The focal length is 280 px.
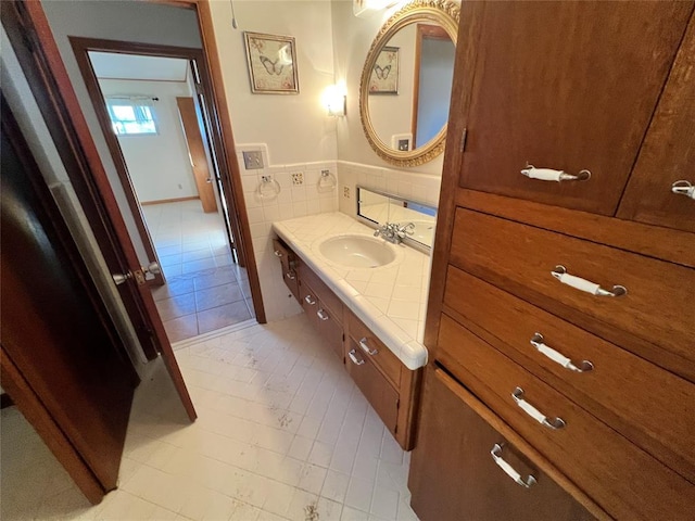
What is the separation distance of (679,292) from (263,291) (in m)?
2.05

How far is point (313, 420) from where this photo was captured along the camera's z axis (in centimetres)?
147

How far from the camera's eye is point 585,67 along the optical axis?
0.37 meters

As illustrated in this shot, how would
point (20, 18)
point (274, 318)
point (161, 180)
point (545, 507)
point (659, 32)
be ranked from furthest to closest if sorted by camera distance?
point (161, 180)
point (274, 318)
point (20, 18)
point (545, 507)
point (659, 32)

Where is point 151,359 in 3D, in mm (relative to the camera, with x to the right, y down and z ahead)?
(-1340, 679, 1942)

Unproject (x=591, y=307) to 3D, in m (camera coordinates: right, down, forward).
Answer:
(0.37, 0.07, 0.43)

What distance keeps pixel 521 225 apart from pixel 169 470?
1690 millimetres

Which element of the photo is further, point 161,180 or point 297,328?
point 161,180

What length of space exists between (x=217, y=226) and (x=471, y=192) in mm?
4609

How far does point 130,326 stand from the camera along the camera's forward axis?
1.72 meters

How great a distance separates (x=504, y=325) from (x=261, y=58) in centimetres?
175

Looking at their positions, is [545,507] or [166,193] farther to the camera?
[166,193]

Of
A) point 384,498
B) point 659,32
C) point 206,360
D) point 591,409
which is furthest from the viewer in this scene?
point 206,360

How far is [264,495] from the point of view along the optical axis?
1.18m

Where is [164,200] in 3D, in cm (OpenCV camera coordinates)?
(-389, -128, 604)

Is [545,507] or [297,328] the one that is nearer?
[545,507]

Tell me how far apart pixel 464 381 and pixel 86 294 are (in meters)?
1.75

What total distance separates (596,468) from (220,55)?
204cm

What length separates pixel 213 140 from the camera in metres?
2.45

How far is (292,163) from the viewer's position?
183cm

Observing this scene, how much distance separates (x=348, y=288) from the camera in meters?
1.12

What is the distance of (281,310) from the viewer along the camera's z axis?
2238 mm

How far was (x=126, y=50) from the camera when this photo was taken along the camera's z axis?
2154 mm
